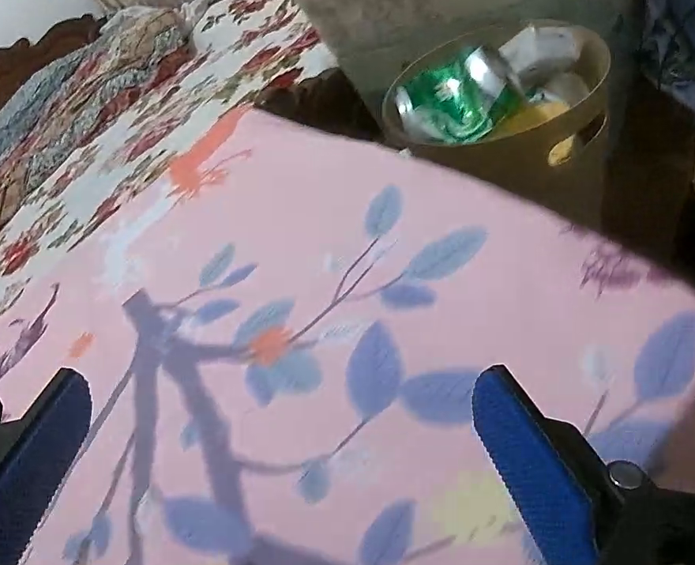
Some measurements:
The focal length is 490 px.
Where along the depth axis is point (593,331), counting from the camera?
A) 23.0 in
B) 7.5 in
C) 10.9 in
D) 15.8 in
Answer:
B)
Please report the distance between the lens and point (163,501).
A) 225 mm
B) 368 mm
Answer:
A)
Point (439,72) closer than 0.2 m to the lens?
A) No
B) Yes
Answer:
A)
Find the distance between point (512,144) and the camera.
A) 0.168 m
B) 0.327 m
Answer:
B)
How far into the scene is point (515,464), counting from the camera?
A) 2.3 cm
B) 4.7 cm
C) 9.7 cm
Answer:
C)
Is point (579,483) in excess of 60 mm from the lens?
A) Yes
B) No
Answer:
A)
